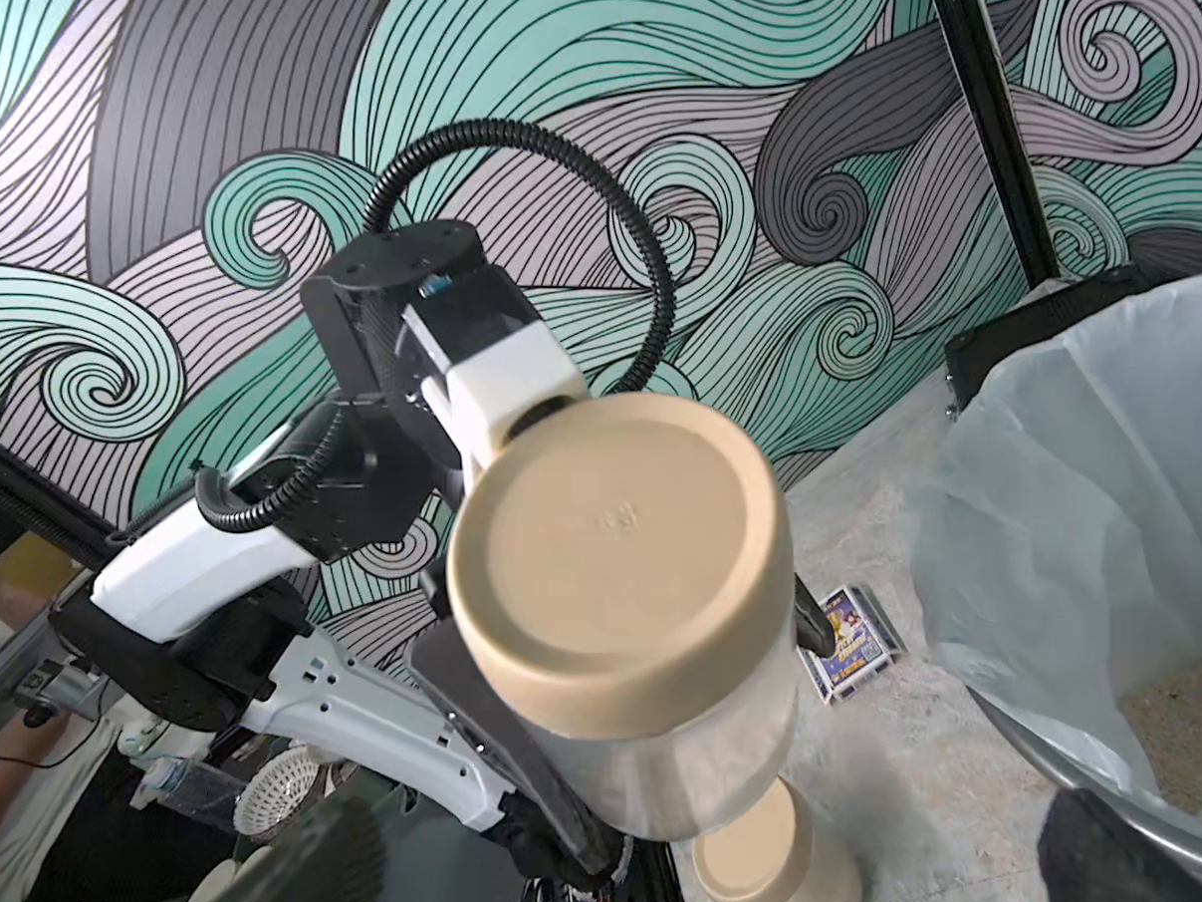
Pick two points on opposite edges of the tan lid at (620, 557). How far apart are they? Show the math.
Physical span ~ 7.7 cm
Opposite edges: (545, 420), (704, 711)
Span in pixels = sqrt((704 - 545)**2 + (711 - 420)**2) = 332 px
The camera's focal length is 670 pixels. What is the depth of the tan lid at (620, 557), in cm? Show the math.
Depth = focal length * physical span / span in pixels = 670 * 7.7 / 332 = 15.5 cm
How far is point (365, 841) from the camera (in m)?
0.095
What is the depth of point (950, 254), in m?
0.876
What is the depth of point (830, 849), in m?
0.462
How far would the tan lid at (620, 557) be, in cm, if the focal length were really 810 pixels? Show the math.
Depth = focal length * physical span / span in pixels = 810 * 7.7 / 332 = 18.8 cm
